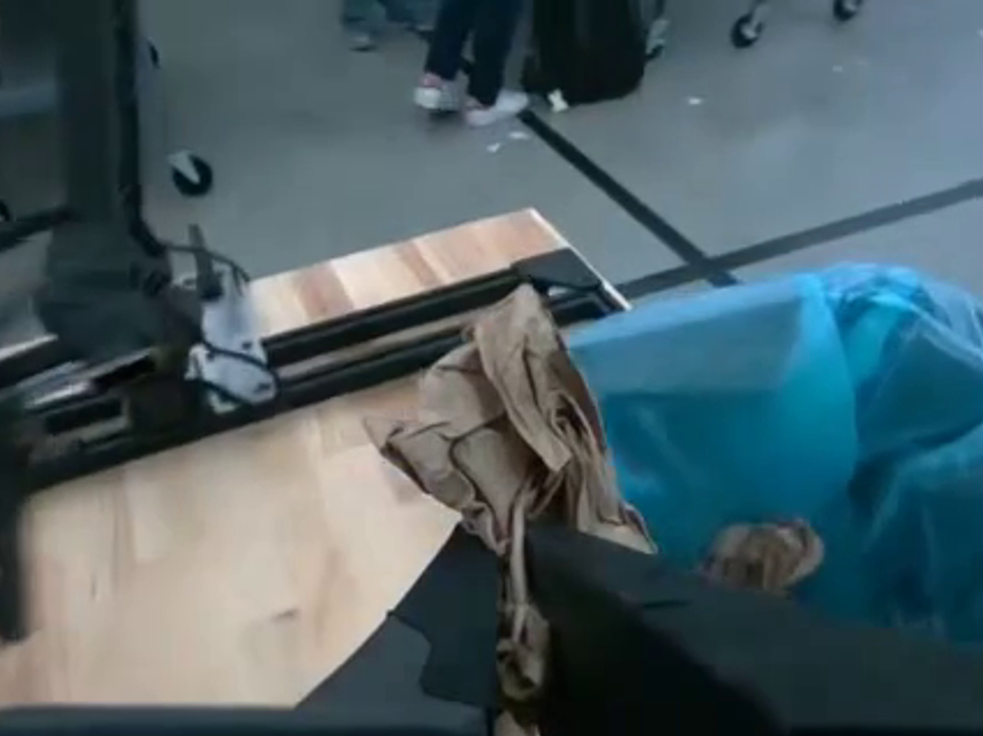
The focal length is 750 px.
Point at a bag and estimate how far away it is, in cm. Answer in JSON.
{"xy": [762, 554], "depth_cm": 31.1}
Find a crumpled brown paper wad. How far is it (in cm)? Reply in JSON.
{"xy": [497, 439], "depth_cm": 10.7}
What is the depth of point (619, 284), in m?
1.995
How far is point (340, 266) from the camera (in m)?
0.734
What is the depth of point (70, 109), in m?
0.454
